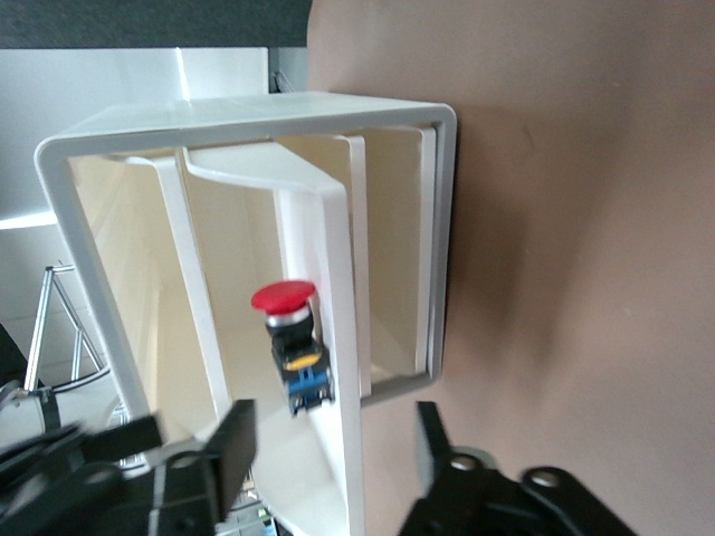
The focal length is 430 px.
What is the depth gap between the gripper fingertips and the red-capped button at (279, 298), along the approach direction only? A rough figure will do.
4in.
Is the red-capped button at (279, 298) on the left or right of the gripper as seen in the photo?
Left.
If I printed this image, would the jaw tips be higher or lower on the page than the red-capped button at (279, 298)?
Lower.
